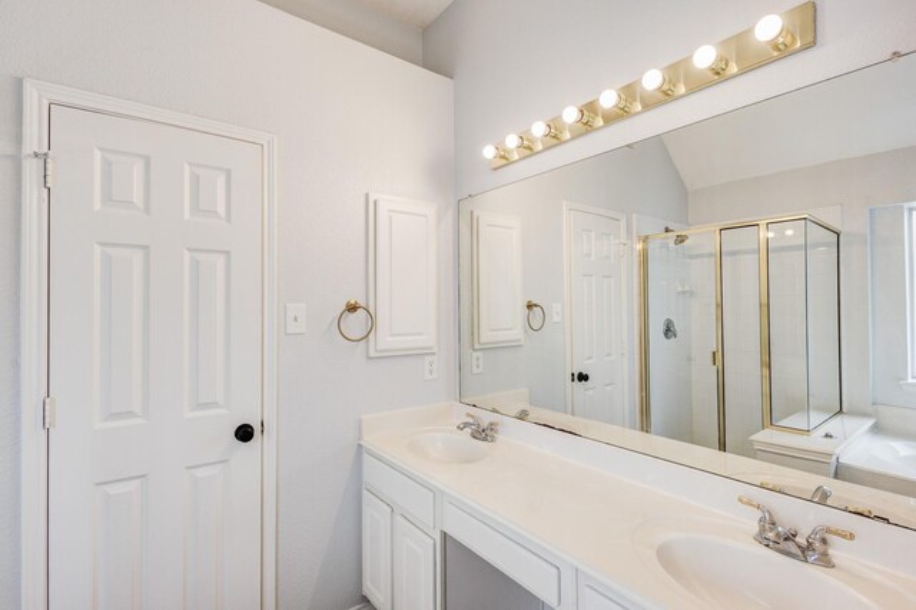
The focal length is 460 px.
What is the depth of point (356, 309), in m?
1.963
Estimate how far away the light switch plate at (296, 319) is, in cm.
182.0
